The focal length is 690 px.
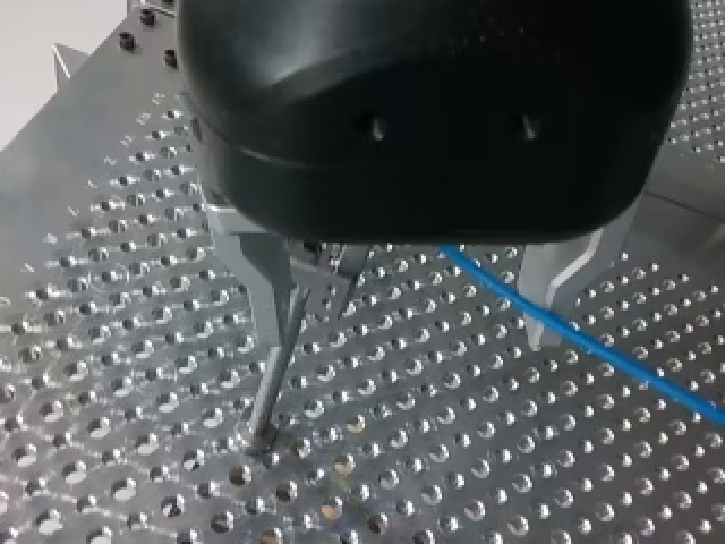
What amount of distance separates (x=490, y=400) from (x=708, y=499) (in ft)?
0.372

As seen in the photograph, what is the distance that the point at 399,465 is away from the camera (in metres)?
0.301

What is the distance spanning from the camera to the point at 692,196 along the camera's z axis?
1.570 ft

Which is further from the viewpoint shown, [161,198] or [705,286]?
[705,286]

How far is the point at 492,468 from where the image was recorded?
311 mm

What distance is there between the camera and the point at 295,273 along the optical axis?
197 mm

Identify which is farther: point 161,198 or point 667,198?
point 667,198

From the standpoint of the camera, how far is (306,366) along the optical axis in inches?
12.62

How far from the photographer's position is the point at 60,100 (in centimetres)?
38.5

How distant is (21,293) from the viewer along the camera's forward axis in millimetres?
307

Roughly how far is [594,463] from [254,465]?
0.161m

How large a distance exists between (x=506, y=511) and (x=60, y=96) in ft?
1.049

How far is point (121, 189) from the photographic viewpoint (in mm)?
357

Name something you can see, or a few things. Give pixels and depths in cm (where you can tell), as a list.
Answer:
- cable (608,359)
- thin post (275,375): 25.2 cm

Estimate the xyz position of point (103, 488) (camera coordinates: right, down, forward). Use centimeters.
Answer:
(-10.1, 8.4, 26.6)

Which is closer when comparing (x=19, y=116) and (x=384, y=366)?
(x=384, y=366)

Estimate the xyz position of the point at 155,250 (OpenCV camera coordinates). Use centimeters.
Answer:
(-10.2, -1.1, 33.8)

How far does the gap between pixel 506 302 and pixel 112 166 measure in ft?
0.731
